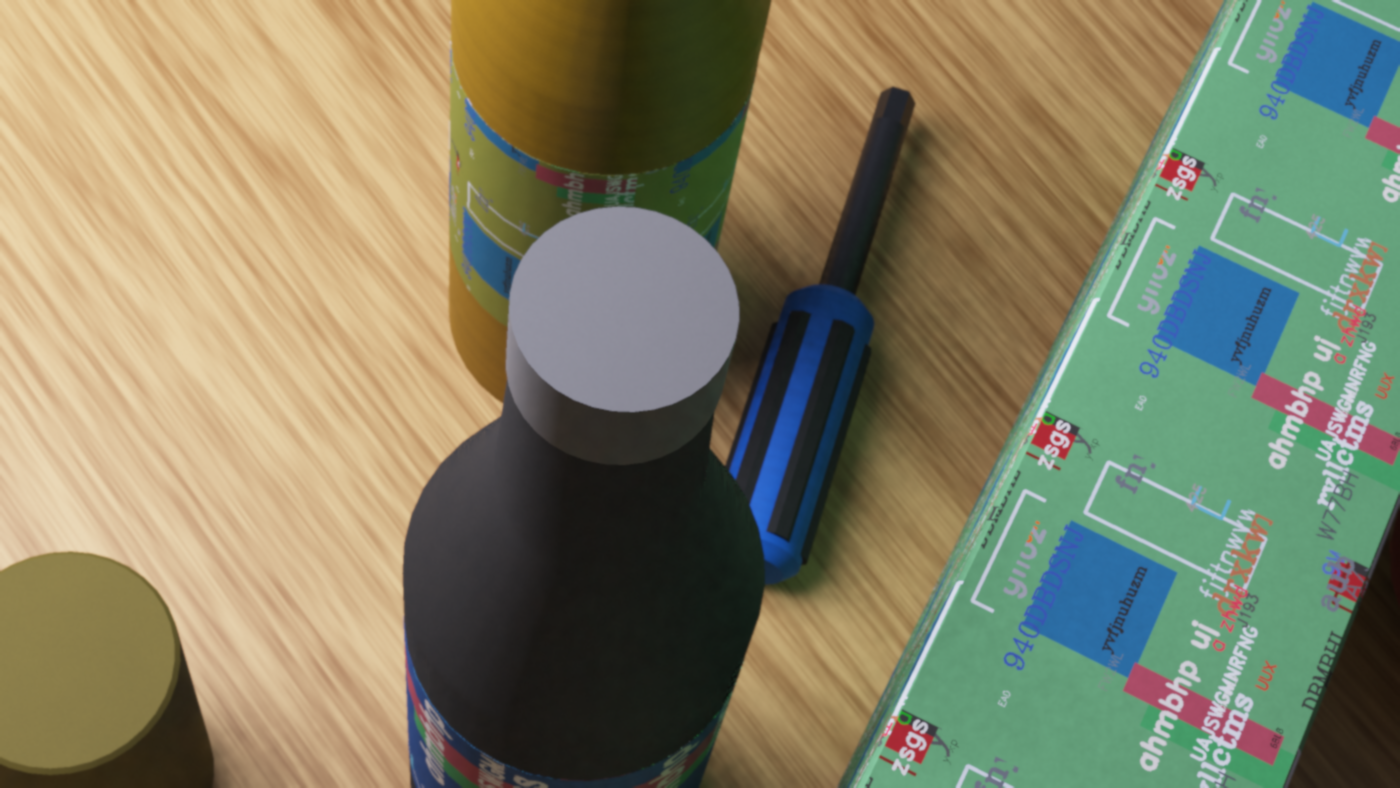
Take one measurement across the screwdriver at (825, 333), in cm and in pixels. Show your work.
Real span ≈ 2.2 cm
Endpoints: (779, 319), (870, 347)
Span in the image = √((870 - 779)² + (347 - 319)²) = 95 px
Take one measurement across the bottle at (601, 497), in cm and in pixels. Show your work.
Real span ≈ 5.3 cm
Endpoints: (419, 497), (745, 497)
Span in the image = 745 - 419 = 326 px
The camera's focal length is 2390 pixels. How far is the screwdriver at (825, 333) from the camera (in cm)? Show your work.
Depth = focal length · real span / span in the image = 2390 · 2.2 / 95 = 55.3 cm
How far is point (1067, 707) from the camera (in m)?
0.34
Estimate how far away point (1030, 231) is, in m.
0.59
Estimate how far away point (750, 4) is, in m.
0.43
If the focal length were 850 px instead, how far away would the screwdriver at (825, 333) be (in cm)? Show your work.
Depth = focal length · real span / span in the image = 850 · 2.2 / 95 = 19.7 cm
